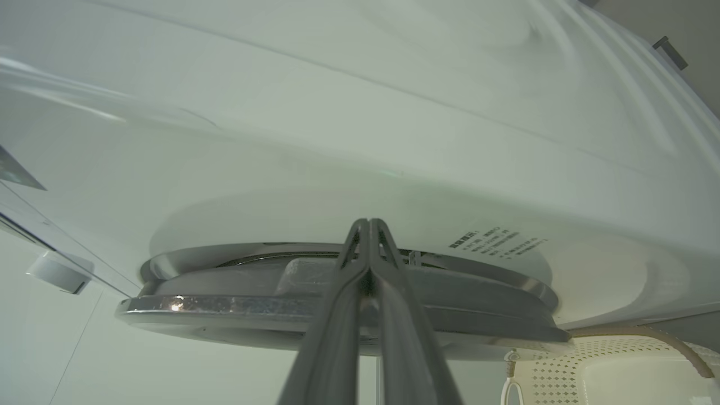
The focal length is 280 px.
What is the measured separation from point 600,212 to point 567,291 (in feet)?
0.347

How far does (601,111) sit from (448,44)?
0.369ft

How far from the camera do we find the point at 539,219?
5.10 inches

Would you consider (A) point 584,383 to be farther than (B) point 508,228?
Yes

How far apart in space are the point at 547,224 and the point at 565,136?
0.056 metres

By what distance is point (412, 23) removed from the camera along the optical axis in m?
0.148

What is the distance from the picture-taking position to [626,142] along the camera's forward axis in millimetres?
168

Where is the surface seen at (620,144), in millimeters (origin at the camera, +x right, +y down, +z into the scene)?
(161, -48, 165)

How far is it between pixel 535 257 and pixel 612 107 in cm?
12.1

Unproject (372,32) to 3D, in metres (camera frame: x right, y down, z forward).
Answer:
(0.006, -0.092, 0.132)

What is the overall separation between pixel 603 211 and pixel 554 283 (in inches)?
3.20

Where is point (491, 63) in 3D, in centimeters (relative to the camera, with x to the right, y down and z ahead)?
(7.6, -9.2, 15.7)

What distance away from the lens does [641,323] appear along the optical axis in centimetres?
28.9

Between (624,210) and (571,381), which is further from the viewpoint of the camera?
(571,381)

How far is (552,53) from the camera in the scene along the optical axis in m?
0.186

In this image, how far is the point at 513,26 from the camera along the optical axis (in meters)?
0.186

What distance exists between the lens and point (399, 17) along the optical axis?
14.6 centimetres

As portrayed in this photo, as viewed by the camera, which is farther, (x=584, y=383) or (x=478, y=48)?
(x=584, y=383)

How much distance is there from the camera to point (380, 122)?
0.110m

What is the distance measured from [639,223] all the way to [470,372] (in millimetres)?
653

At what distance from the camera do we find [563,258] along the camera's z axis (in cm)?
16.5
